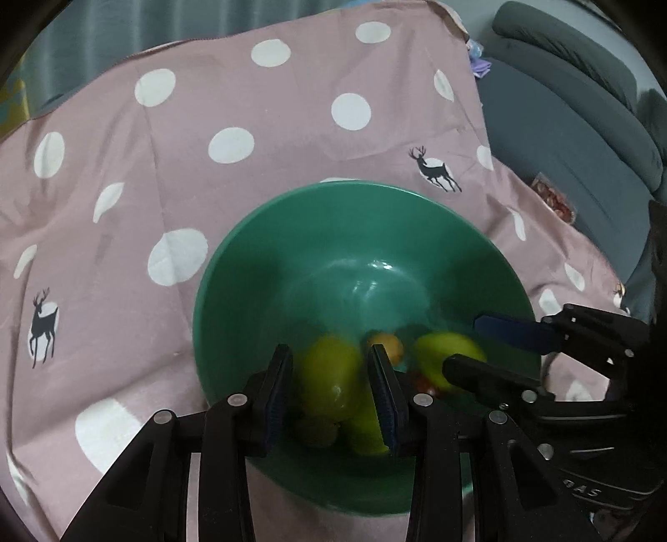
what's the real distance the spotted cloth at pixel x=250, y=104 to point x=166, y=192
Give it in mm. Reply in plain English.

Approximately 190 millimetres.

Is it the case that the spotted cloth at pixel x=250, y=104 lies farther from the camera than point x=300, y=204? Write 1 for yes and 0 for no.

1

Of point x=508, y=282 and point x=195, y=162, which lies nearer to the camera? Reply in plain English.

Pretty sure it's point x=508, y=282.

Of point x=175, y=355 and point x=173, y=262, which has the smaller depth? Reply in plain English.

The nearer one is point x=175, y=355.

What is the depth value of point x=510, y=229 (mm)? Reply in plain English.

322 millimetres, roughly.

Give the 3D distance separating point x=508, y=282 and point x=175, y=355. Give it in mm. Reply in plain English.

About 256 millimetres.

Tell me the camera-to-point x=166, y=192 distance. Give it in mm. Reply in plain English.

259 millimetres or so.

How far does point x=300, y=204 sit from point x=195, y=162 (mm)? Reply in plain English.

Just about 236 millimetres.

